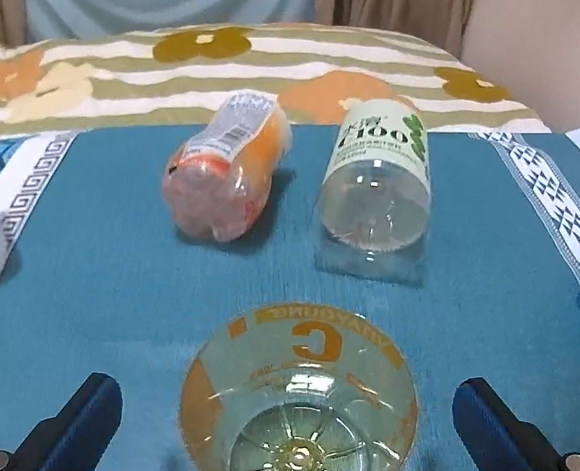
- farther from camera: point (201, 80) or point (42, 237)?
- point (201, 80)
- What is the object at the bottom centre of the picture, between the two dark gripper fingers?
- A clear bottle with orange markings.
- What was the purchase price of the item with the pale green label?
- The photo does not show its price.
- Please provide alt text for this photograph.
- Three containers rest on a teal surface in front of a striped, flower-patterned fabric, with dark gripper fingertips visible at the lower edges.
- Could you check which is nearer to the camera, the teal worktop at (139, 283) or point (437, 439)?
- point (437, 439)
